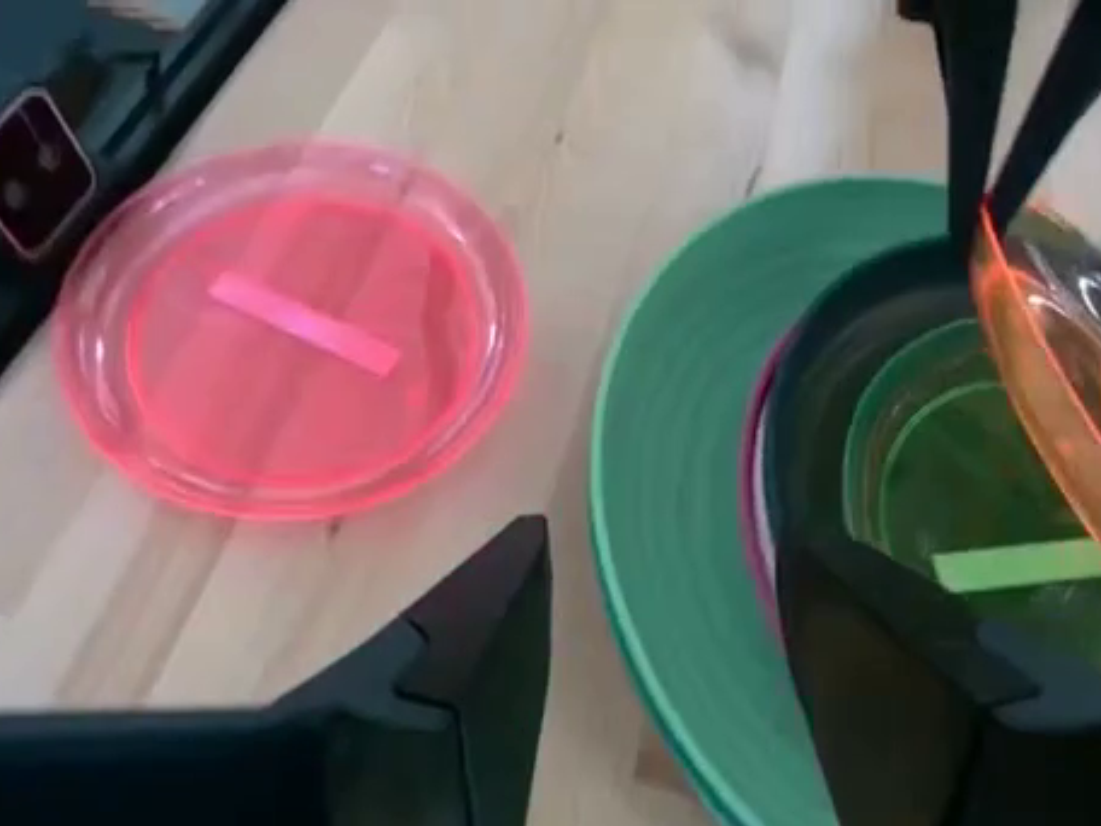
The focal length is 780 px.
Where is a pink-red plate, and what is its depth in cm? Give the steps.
Location: (293, 327)
Endpoints: (54, 330), (525, 330)
Apparent size = 525 - 54 = 471 px
Physical size ≈ 16.3 cm
Depth = focal length × physical size / apparent size = 780 × 16.3 / 471 = 27.0 cm
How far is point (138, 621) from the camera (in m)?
0.229
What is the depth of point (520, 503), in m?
0.264
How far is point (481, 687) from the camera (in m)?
0.066
